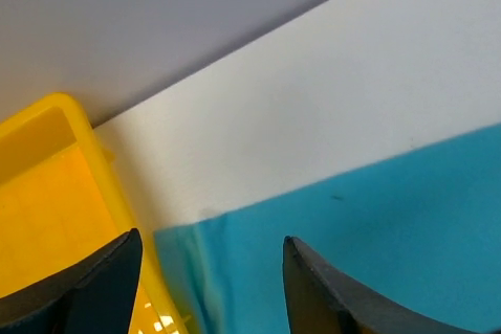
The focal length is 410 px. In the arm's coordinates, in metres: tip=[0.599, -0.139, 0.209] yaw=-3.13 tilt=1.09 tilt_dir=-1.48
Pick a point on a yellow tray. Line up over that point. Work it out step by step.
Yellow tray: at (24, 200)
Going straight down, the gripper lands at: (255, 264)
Offset right in the picture ≈ -0.197 m
Offset up in the picture ≈ 0.053 m
Picture right, in the arm's axes = (cos(yaw), sin(yaw)) = (cos(-3.13), sin(-3.13)) = (-1.000, -0.012)
Picture up, in the arm's axes = (-sin(yaw), cos(yaw)) = (0.012, -1.000)
Move = offset right * picture right + offset up * picture up = -0.197 * (-1.000, -0.012) + 0.053 * (0.012, -1.000) = (0.198, -0.051) m
New position = tip + move = (0.599, -0.139) + (0.198, -0.051) = (0.797, -0.190) m
Length of the move = sqrt(0.198^2 + (-0.051)^2) = 0.204 m
Lined up before the move (within 0.02 m)? 0.204 >= 0.02, so no
